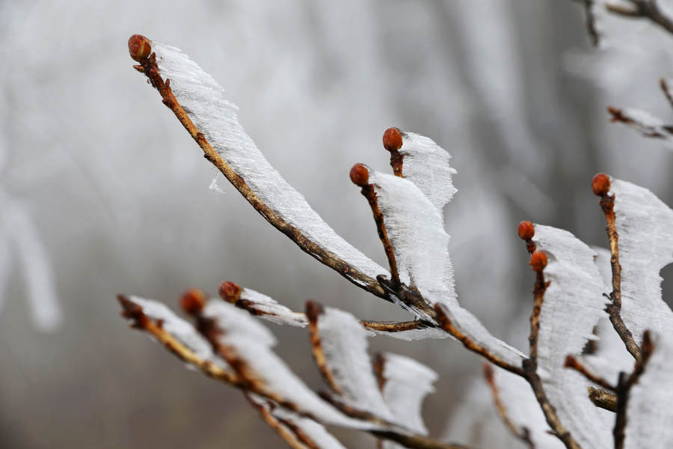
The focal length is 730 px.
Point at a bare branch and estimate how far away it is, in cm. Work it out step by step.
Location: (614, 239)
Edges: (600, 173), (636, 360)
Apparent span = √((636 − 600)² + (360 − 173)²) = 190 px
Real span ≈ 5.4 cm
Depth = focal length × real span / apparent span = 730 × 5.4 / 190 = 20.7 cm
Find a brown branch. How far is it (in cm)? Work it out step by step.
Location: (244, 187)
Edges: (129, 41), (376, 295)
Apparent span = √((376 − 129)² + (295 − 41)²) = 354 px
Real span ≈ 10.1 cm
Depth = focal length × real span / apparent span = 730 × 10.1 / 354 = 20.8 cm
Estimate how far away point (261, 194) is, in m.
0.214
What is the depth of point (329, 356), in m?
0.154
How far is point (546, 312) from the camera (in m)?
0.175
